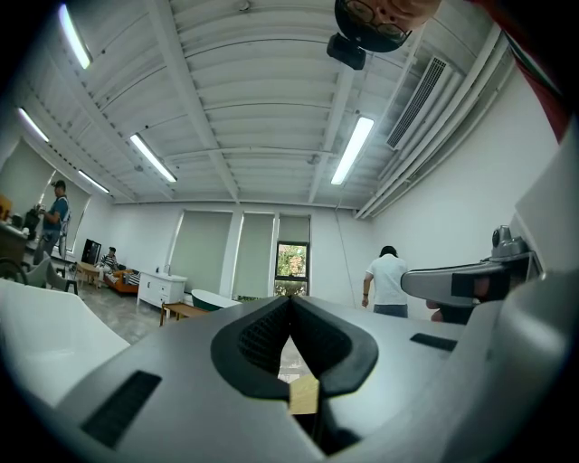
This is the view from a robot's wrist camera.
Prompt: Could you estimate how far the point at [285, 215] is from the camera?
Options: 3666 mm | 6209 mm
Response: 3666 mm

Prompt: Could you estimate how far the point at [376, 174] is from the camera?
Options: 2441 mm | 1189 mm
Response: 2441 mm

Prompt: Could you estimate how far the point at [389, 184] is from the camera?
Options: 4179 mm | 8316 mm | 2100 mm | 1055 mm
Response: 2100 mm

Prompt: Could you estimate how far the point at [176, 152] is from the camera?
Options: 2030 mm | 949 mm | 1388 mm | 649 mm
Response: 2030 mm

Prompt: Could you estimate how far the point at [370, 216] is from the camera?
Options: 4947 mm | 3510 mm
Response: 3510 mm

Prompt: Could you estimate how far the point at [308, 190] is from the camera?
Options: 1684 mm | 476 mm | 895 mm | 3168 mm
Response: 3168 mm

